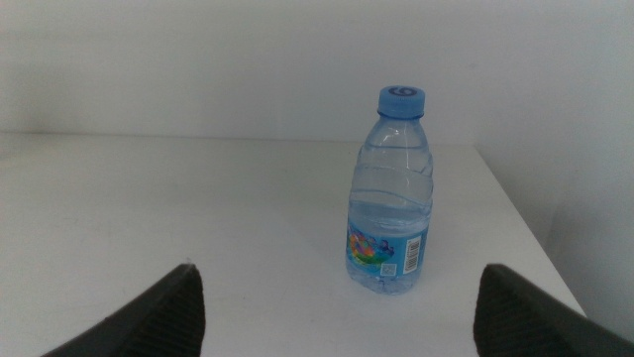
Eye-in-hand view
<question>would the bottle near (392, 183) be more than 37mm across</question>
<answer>Yes</answer>
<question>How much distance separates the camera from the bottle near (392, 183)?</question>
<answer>0.326m</answer>
